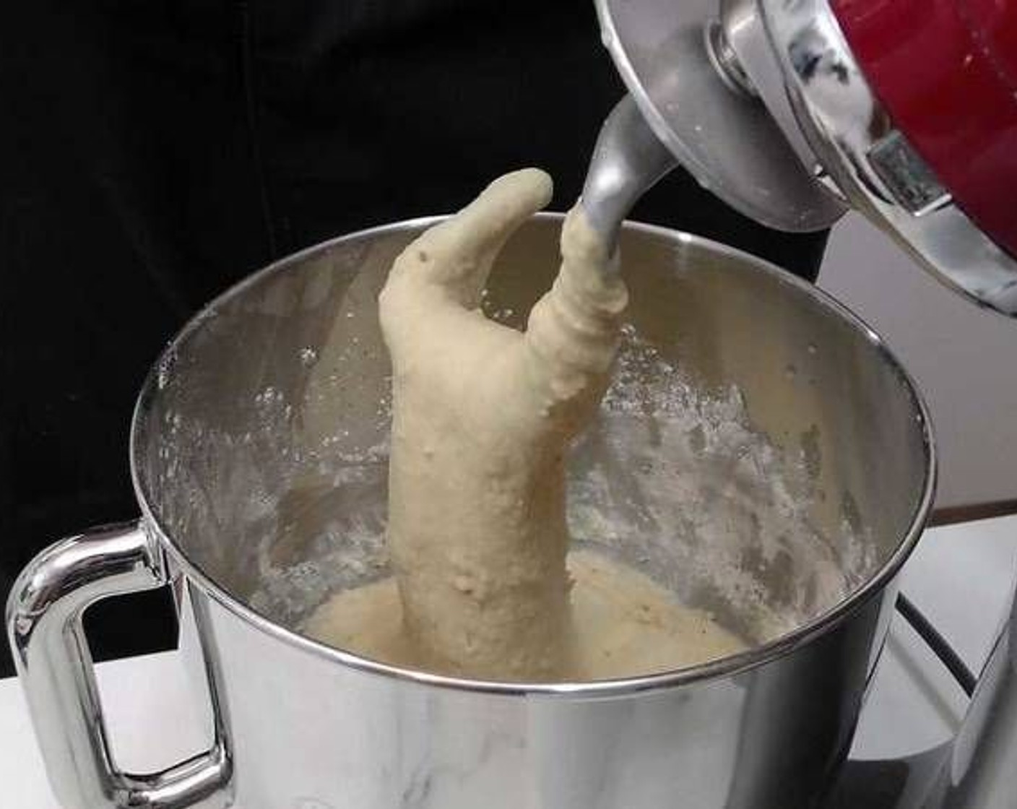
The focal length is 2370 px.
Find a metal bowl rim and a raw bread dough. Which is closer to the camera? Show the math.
Metal bowl rim: pixel (551, 688), depth ≈ 58.8 cm
Raw bread dough: pixel (500, 470), depth ≈ 71.0 cm
Depths: 58.8 < 71.0
Closer to the camera: metal bowl rim
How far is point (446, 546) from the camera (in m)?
0.73
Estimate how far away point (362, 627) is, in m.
0.84
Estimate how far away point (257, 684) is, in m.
0.63
